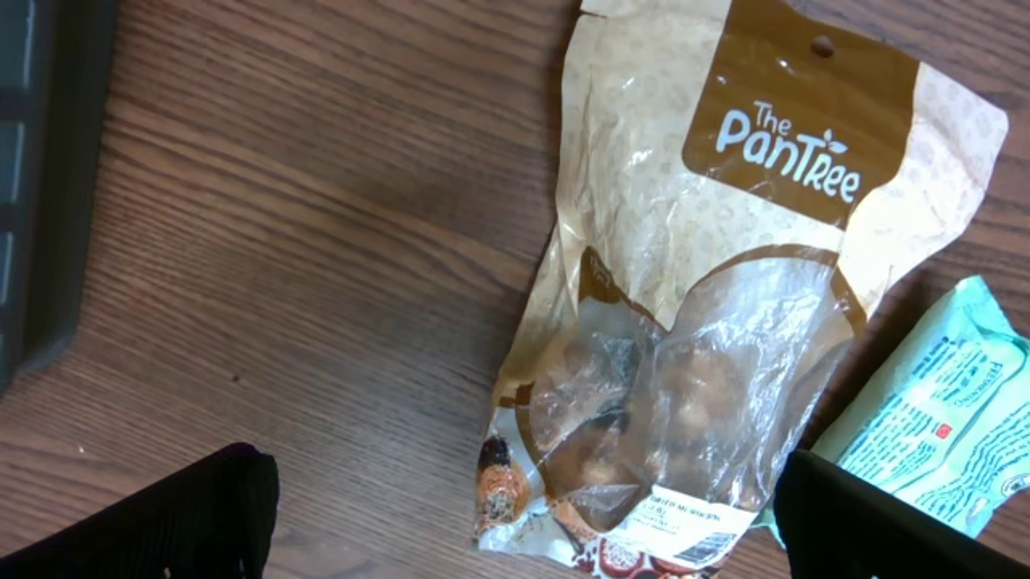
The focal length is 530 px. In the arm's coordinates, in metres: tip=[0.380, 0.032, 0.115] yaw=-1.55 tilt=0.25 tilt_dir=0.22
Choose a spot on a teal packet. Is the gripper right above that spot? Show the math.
Teal packet: at (927, 436)
Where the gripper would land: (529, 314)
Offset right in the image ≈ 0.145 m
Offset up in the image ≈ -0.036 m
Image right, in the arm's axes = (cos(yaw), sin(yaw)) = (cos(-1.55), sin(-1.55)) = (0.021, -1.000)
Image up, in the arm's axes = (-sin(yaw), cos(yaw)) = (1.000, 0.021)
Move = offset right * image right + offset up * image up = 0.145 * (0.021, -1.000) + (-0.036) * (1.000, 0.021) = (-0.033, -0.146) m
New position = tip + move = (0.380, 0.032) + (-0.033, -0.146) = (0.347, -0.114) m
Length of the move = sqrt((-0.033)^2 + (-0.146)^2) = 0.150 m
Lined up (within 0.02 m)? 0.150 >= 0.02, so no
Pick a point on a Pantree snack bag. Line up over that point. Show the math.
Pantree snack bag: at (778, 151)
Where the gripper would land: (529, 314)
Offset right in the image ≈ 0.075 m
Offset up in the image ≈ 0.062 m
Image right, in the arm's axes = (cos(yaw), sin(yaw)) = (cos(-1.55), sin(-1.55)) = (0.021, -1.000)
Image up, in the arm's axes = (-sin(yaw), cos(yaw)) = (1.000, 0.021)
Move = offset right * image right + offset up * image up = 0.075 * (0.021, -1.000) + 0.062 * (1.000, 0.021) = (0.064, -0.074) m
New position = tip + move = (0.380, 0.032) + (0.064, -0.074) = (0.444, -0.042) m
Length of the move = sqrt(0.064^2 + (-0.074)^2) = 0.098 m
Lined up already (within 0.02 m)? 0.098 >= 0.02, so no
